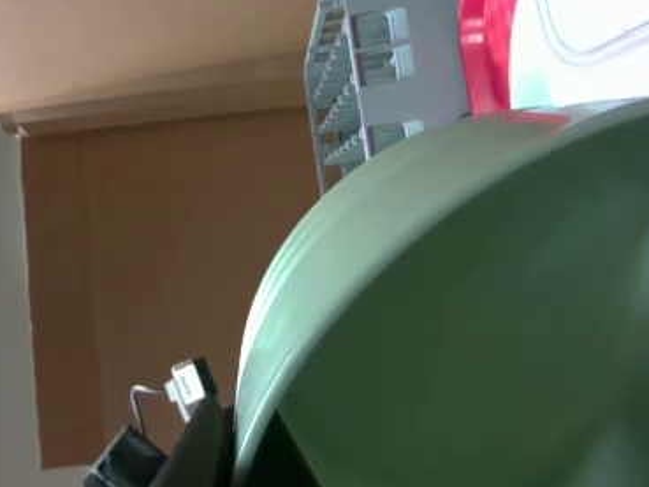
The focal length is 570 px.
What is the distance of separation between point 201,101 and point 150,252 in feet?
1.069

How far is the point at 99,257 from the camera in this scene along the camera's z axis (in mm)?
1136

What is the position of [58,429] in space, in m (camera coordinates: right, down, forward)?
(-0.537, 0.380, 1.106)

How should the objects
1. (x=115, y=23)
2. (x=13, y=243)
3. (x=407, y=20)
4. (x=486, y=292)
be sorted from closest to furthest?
(x=486, y=292) → (x=407, y=20) → (x=115, y=23) → (x=13, y=243)

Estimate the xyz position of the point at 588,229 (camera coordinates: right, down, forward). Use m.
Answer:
(0.054, -0.003, 0.129)

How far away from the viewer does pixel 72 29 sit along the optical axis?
0.798m

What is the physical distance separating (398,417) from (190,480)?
0.083 m

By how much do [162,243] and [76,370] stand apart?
0.313 meters

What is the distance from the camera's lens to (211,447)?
73 millimetres

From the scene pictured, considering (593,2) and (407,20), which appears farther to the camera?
(407,20)

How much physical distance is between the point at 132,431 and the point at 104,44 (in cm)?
63.4

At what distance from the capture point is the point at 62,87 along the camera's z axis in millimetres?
1022

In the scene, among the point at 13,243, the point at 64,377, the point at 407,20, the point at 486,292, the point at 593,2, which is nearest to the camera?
the point at 486,292

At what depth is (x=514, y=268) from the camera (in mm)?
133

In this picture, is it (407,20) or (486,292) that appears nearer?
(486,292)

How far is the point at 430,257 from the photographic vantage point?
0.419 feet

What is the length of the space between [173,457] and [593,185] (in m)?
0.096

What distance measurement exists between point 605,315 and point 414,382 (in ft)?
0.148

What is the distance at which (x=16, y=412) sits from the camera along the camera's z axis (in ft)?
8.184

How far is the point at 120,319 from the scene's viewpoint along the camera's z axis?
3.710 ft

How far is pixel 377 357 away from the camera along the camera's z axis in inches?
5.26

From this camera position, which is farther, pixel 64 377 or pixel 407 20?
pixel 64 377

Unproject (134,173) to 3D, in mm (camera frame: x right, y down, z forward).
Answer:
(-399, -147, 1151)
